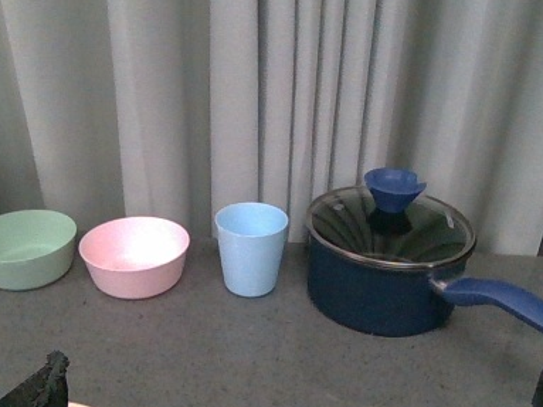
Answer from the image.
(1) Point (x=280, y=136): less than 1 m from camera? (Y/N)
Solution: Y.
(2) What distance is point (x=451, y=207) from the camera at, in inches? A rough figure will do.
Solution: Approximately 25 in.
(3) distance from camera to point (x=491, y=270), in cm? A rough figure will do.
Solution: Approximately 66 cm.
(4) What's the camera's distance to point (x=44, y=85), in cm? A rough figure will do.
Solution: Approximately 63 cm.
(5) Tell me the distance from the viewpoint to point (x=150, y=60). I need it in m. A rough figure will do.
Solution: Approximately 0.60 m.
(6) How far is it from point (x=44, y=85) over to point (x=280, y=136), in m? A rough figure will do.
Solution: Approximately 0.27 m.
